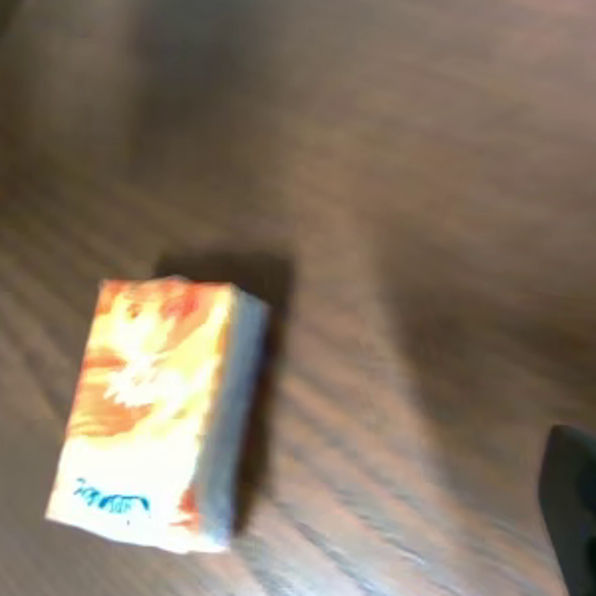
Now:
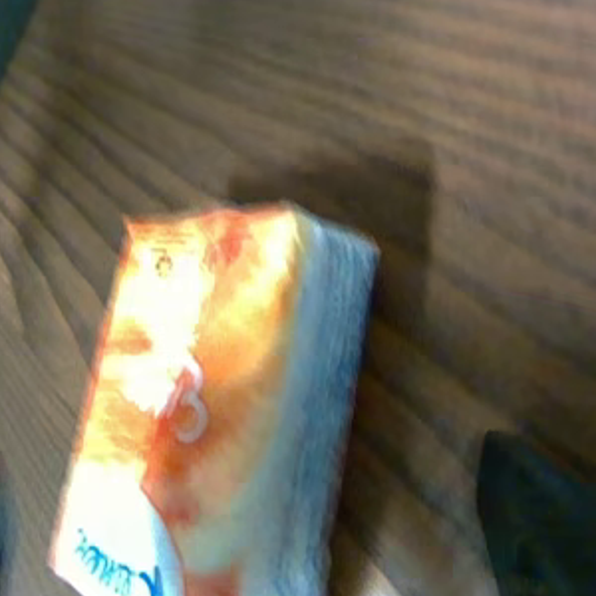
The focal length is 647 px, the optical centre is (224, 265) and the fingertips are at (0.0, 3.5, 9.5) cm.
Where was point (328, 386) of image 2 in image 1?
[240, 388]
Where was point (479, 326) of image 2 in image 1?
[321, 356]
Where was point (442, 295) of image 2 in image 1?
[301, 337]
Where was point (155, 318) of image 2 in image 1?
[127, 346]
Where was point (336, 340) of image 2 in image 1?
[246, 362]
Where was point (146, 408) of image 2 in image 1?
[124, 401]
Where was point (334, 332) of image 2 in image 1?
[246, 357]
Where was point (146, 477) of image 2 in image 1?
[133, 441]
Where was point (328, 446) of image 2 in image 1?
[238, 424]
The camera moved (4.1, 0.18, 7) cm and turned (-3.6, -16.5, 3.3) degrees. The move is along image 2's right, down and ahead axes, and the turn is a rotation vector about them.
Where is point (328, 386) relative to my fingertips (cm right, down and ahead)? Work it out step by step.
Match in image 1: (240, 388)
Lens distortion: small
With the camera's turn undone = (240, 388) rotated by (3.6, 16.5, -3.3) degrees = (438, 345)
Parallax in x = 438 - 328 = 110 px
Pixels from centre = 438 - 224 = 214 px
Depth = (focal length * move right - pixels from centre * move ahead) / parallax = (647 * 4.1 - 214 * 7) / 110 = (2652.7 - 1498) / 110 = 1154.7 / 110 = 10.5 cm
Right of the camera = (x - centre x) * depth / focal length = (328 - 224) * 10.5 / 647 = 1.7 cm
Down from the camera = (y - centre y) * depth / focal length = (386 - 265) * 10.5 / 647 = 2.0 cm
From the fingertips = (right, down, depth) - fingertips = (1.7, 2.0, 10.5) - (0.0, 3.5, 9.5) = (1.7, -1.5, 1.0) cm
Is that point where the fingertips would close? no
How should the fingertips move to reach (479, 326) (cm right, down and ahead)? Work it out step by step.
Match in image 1: (321, 356)
Lens distortion: small
With the camera's turn undone = (321, 356) rotated by (3.6, 16.5, -3.3) degrees = (529, 309)
Parallax in x = 529 - 479 = 50 px
Pixels from centre = 529 - 224 = 305 px
Depth = (focal length * move right - pixels from centre * move ahead) / parallax = (647 * 4.1 - 305 * 7) / 50 = (2652.7 - 2135) / 50 = 517.7 / 50 = 10.4 cm
Right of the camera = (x - centre x) * depth / focal length = (479 - 224) * 10.4 / 647 = 4.1 cm
Down from the camera = (y - centre y) * depth / focal length = (326 - 265) * 10.4 / 647 = 1.0 cm
From the fingertips = (right, down, depth) - fingertips = (4.1, 1.0, 10.4) - (0.0, 3.5, 9.5) = (4.1, -2.5, 0.9) cm
Is that point where the fingertips would close? no
